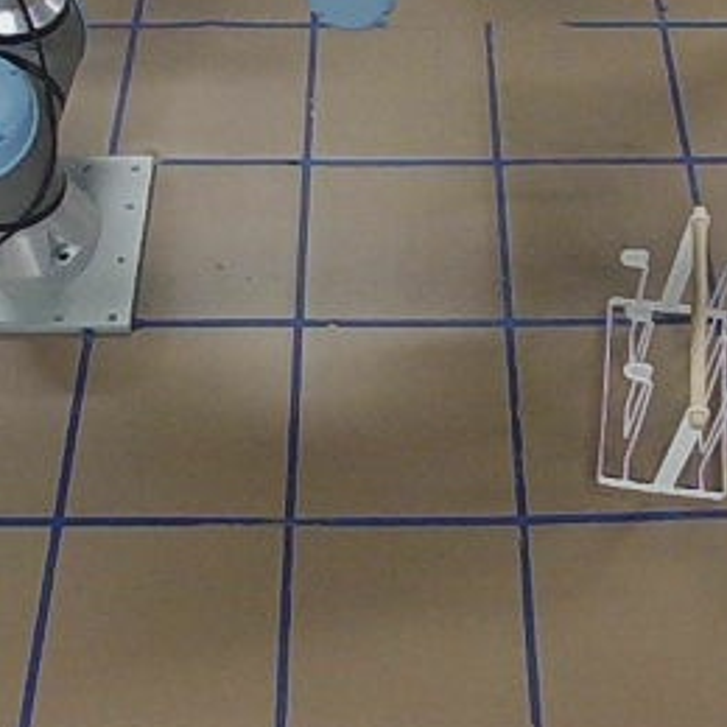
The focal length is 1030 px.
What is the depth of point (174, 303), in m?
1.194
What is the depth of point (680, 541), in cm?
104.9
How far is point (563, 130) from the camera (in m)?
1.320
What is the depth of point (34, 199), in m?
1.104
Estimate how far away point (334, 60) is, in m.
1.386
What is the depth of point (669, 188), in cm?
127.1
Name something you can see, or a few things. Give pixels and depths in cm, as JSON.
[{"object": "white wire cup rack", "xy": [664, 356], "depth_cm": 115.2}]
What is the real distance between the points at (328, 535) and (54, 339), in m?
0.396
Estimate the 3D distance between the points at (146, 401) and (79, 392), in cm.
7.5
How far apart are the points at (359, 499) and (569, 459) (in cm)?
22.6
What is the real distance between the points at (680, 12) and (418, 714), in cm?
101.1
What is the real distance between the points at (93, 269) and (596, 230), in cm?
59.7
